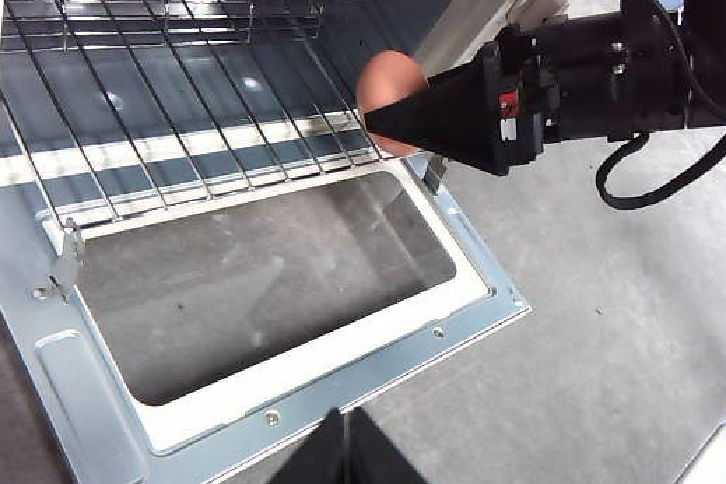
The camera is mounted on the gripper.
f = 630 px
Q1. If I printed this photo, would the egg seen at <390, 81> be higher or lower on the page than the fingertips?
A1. The egg seen at <390, 81> is higher in the photo.

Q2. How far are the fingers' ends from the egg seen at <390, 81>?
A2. My estimate: 10.4 inches.

